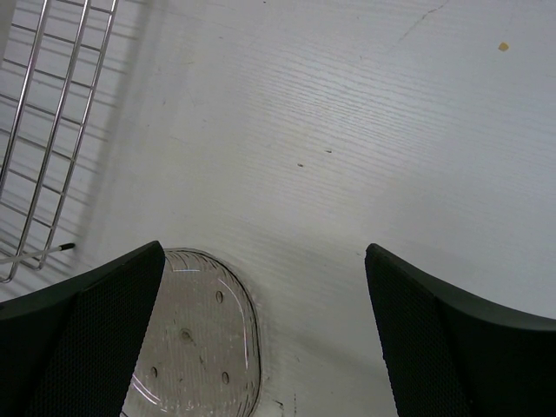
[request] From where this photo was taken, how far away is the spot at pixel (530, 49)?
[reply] approx. 20.2 cm
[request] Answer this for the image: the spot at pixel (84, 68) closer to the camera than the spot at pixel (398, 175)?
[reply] nope
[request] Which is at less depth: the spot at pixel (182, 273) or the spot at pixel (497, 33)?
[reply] the spot at pixel (497, 33)
